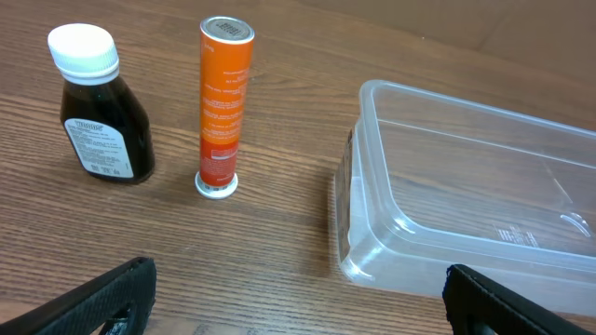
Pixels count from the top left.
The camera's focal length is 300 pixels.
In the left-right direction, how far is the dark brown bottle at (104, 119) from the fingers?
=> Left: 0.118 m
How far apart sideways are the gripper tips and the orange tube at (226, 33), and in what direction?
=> Left: 0.036 m
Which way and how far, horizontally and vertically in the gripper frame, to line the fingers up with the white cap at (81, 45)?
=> Left: 0.113 m, then up: 0.061 m
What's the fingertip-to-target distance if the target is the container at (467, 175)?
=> About 0.276 m
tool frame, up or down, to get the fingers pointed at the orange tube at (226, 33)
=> Up
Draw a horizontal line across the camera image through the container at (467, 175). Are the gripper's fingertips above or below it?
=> Below
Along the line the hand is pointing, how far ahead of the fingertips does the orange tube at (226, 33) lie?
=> About 0.094 m
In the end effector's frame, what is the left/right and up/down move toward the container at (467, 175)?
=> Right: 0.172 m, then down: 0.070 m
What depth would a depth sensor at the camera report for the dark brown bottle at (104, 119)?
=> About 0.183 m
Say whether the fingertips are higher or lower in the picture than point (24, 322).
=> Higher
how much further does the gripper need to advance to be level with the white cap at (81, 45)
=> About 0.098 m
